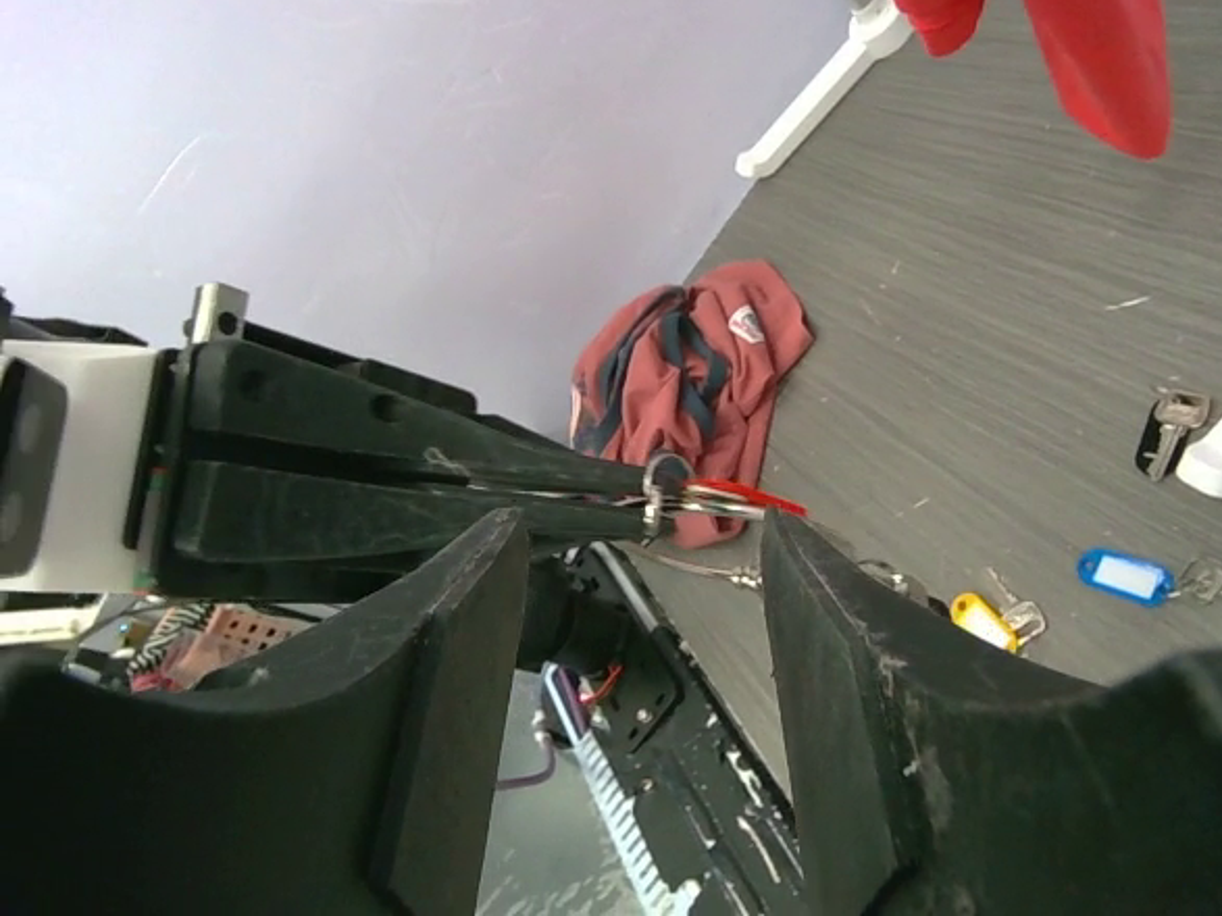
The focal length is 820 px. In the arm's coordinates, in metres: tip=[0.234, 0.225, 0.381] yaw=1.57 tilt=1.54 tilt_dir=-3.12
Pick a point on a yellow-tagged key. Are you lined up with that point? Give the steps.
Yellow-tagged key: pixel (983, 615)
Spot straight below the gripper: (1206, 830)
Gap right in the image ≈ -0.070 m
Gap up in the image ≈ 0.123 m
Image right, in the arm's axes = (cos(yaw), sin(yaw)) = (cos(1.57), sin(1.57)) = (0.001, 1.000)
Image up, in the arm's axes = (-sin(yaw), cos(yaw)) = (-1.000, 0.001)
Move = gap right · image right + gap up · image up = -0.070 · (0.001, 1.000) + 0.123 · (-1.000, 0.001) = (-0.123, -0.070) m
Target = tip + move = (0.234, 0.225) + (-0.123, -0.070) = (0.111, 0.155) m
Length of the move = √((-0.123)² + (-0.070)²) = 0.142 m
Lined up (within 0.02 m)? 0.142 ≥ 0.02, so no
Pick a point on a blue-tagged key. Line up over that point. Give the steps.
Blue-tagged key: pixel (1131, 577)
Spot straight below the gripper: (1206, 830)
Gap right in the image ≈ 0.010 m, ignoring height (the point only appears left of the landing spot because of the viewpoint)
Gap up in the image ≈ 0.118 m
Image right, in the arm's axes = (cos(yaw), sin(yaw)) = (cos(1.57), sin(1.57)) = (0.001, 1.000)
Image up, in the arm's axes = (-sin(yaw), cos(yaw)) = (-1.000, 0.001)
Move = gap right · image right + gap up · image up = 0.010 · (0.001, 1.000) + 0.118 · (-1.000, 0.001) = (-0.118, 0.010) m
Target = tip + move = (0.234, 0.225) + (-0.118, 0.010) = (0.116, 0.235) m
Length of the move = √((-0.118)² + 0.010²) = 0.118 m
Already lined up (within 0.02 m)? 0.118 ≥ 0.02, so no
